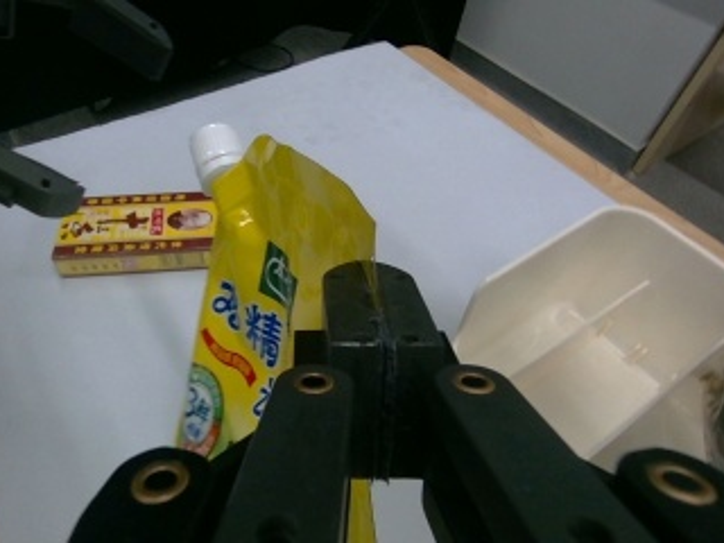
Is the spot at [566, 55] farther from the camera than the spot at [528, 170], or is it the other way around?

spot at [566, 55]

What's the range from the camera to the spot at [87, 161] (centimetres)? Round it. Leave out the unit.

41

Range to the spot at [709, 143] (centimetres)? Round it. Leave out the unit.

158

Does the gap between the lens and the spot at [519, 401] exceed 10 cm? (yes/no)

no

